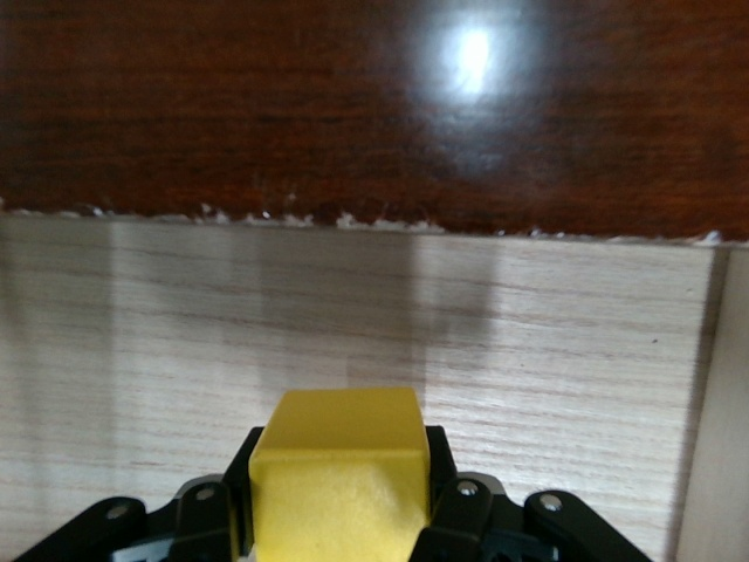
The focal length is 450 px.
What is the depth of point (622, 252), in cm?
17.0
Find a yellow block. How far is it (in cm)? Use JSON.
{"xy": [339, 461], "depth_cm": 11.9}
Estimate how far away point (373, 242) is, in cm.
17.3
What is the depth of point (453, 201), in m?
0.086
